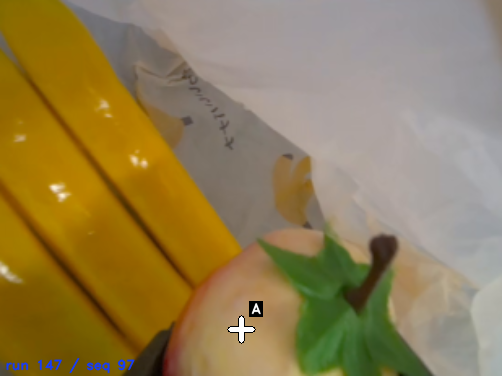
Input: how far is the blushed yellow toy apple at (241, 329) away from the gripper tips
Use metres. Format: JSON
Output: {"estimate_m": 0.030}
